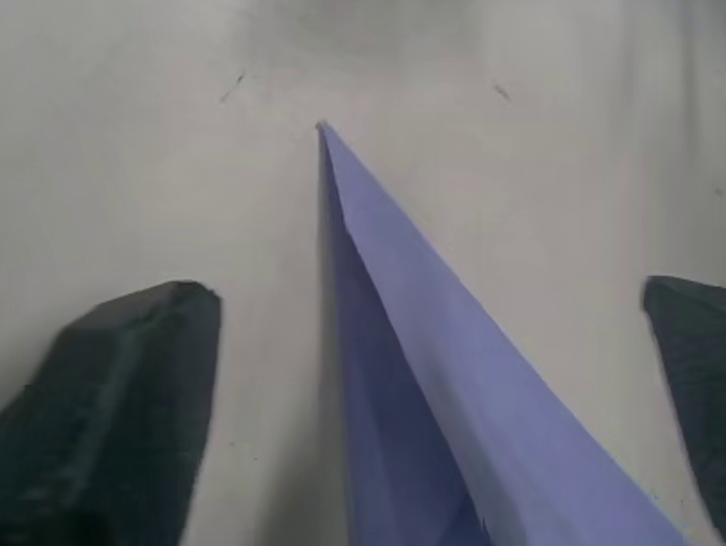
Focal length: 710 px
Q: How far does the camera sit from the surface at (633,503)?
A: 0.153 m.
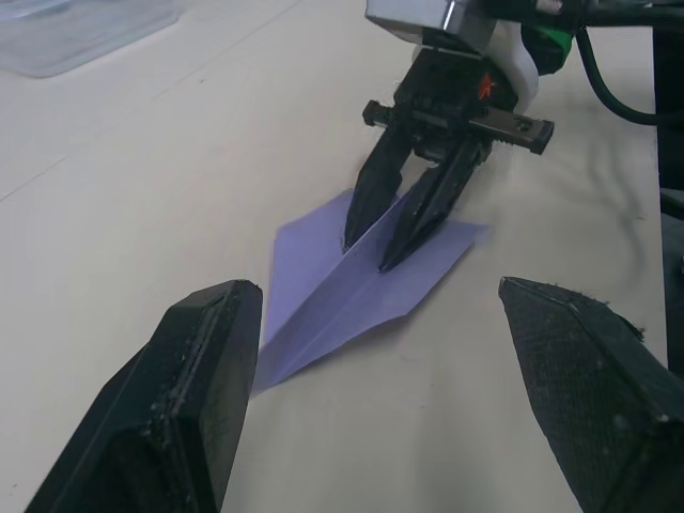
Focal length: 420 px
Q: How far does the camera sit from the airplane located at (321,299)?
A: 0.186 m.
